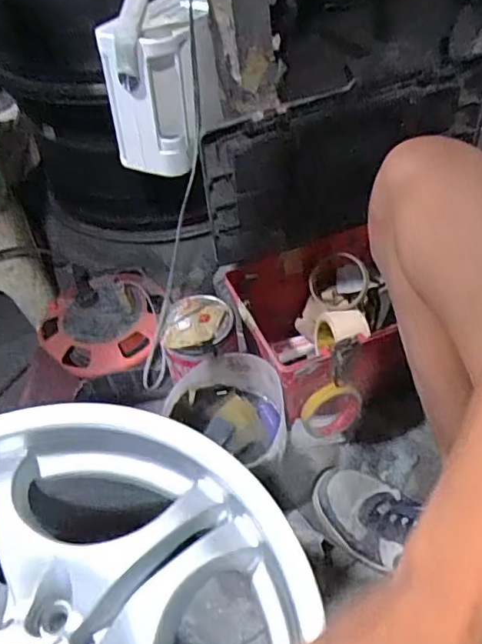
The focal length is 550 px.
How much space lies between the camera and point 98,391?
0.79 metres

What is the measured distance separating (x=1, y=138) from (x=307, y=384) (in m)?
0.80

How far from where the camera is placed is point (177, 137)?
669mm

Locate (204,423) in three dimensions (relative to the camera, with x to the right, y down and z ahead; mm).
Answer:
(-51, 140, 749)

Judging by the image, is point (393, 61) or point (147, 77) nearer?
point (147, 77)

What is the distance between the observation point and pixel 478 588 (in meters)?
0.29

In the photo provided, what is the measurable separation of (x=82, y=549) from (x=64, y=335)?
409 mm

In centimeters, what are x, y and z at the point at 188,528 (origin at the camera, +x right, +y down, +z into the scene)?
(-4.4, 17.5, 46.2)

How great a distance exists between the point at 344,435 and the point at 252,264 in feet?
0.91

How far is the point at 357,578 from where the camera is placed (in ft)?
2.04

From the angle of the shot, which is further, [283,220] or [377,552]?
[283,220]

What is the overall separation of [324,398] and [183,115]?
39.4cm

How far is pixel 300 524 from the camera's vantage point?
2.150ft

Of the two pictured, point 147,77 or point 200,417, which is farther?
point 200,417

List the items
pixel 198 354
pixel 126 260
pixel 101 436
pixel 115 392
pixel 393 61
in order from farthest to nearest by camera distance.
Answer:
pixel 393 61, pixel 126 260, pixel 115 392, pixel 198 354, pixel 101 436

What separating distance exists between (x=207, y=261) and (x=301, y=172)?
1.248 feet

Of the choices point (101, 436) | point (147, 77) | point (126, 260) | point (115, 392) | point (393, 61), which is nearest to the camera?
point (101, 436)

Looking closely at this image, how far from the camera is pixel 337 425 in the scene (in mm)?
764

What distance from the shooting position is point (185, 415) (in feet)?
2.46

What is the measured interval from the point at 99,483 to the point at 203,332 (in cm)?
24.1

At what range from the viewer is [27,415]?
523 mm

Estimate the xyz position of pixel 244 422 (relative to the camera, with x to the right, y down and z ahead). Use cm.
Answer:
(0.5, 13.5, 73.7)

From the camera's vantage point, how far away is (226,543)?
443 mm
